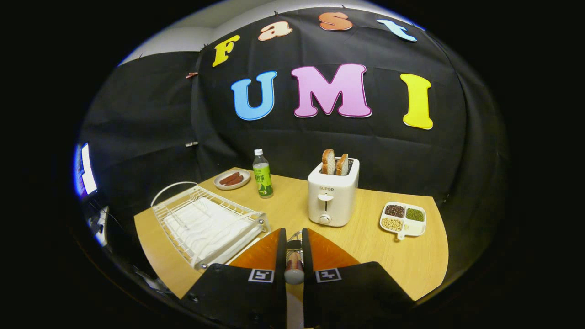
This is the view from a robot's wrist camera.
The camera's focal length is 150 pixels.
### Is the white toaster at (331,193) nearer to the camera than the green bottle at (262,176), or the other way round?
the white toaster

### Depth reading at the wooden table at (402,260)? [millimeters] Roughly is fine.
216 millimetres

### From the camera, how far is the point at (354,133)? [millimeters] Roughly is fine.
598 millimetres

### How far does the camera sit from the point at (327,129)? [millimeters] Roughly is fine.
632 millimetres

### If you measured from the camera, would the point at (179,102) or the white dish rack at (207,224) be closer?
the white dish rack at (207,224)

### Distance of the point at (188,143) from the lens? [millimeters] Roughly is fine.
884 millimetres

### depth of the point at (292,98)
[millimeters] Roughly is fine.
627 millimetres

